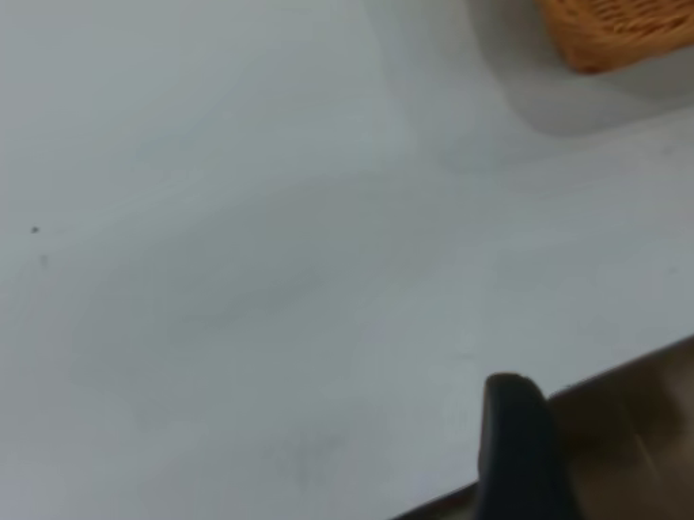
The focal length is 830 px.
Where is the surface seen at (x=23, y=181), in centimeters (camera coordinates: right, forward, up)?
(-17.9, 46.8, 4.4)

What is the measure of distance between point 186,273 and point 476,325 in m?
0.155

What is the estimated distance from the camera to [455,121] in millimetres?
478

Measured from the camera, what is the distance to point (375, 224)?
1.485ft

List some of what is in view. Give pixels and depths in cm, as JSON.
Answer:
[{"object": "basket", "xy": [625, 4], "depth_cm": 49.6}]

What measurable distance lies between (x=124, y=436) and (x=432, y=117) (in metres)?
0.241

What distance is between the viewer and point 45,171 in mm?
470

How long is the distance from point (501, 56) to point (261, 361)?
232mm

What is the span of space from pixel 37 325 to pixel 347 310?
15.9cm

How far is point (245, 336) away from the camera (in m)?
0.429

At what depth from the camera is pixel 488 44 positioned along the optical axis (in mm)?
499

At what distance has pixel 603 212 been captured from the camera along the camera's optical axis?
45.5cm

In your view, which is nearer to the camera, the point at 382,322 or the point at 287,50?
the point at 382,322

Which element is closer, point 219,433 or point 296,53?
point 219,433

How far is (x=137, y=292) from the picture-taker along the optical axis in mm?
440

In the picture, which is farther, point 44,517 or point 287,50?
point 287,50

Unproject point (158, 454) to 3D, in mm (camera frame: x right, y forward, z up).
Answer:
(-91, 406, -94)

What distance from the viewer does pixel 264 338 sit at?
16.86 inches
